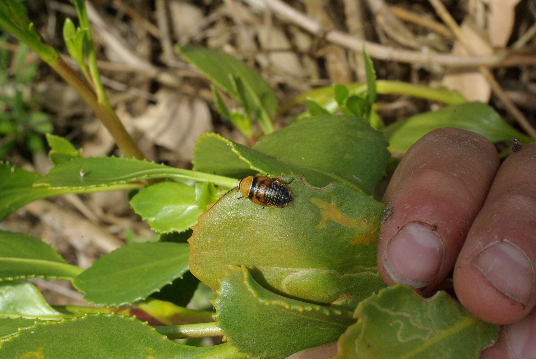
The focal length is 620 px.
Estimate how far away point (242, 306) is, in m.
0.12
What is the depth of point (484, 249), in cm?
10.4
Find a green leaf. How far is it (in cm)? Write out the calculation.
Location: (116, 172)
Endpoints: (36, 181), (235, 181)
Size in the image = 235 - 36 = 199 px
True size: about 4.5 cm
Distance = focal length * true size / size in the image = 620 * 4.5 / 199 = 14.0 cm
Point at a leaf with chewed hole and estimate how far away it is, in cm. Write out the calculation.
Location: (294, 243)
Endpoints: (188, 240), (374, 248)
Size in the image = sqrt((374 - 188)^2 + (248 - 240)^2) = 186 px
True size: about 3.6 cm
Distance = focal length * true size / size in the image = 620 * 3.6 / 186 = 12.0 cm
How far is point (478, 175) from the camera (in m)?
0.12
